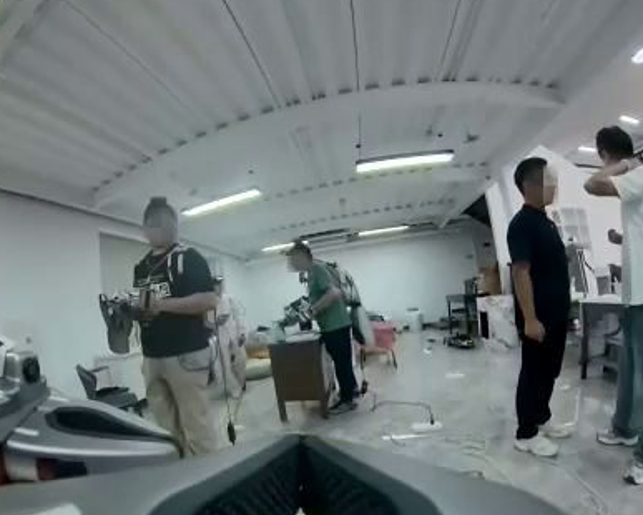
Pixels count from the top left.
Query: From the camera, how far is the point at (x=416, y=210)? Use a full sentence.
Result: From where the picture was taken, the point at (x=416, y=210) is about 5.19 m away.
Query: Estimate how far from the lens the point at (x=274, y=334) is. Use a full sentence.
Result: From the viewpoint of this photo, the point at (x=274, y=334) is 2.22 m away.
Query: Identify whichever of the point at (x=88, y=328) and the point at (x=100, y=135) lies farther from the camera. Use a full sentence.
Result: Between the point at (x=88, y=328) and the point at (x=100, y=135), the object deeper in the scene is the point at (x=88, y=328).
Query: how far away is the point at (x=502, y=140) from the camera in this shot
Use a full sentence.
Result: The range from the camera to the point at (x=502, y=140) is 2.93 m.
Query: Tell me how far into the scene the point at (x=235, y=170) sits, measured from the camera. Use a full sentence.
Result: The camera is separated from the point at (x=235, y=170) by 3.05 m.
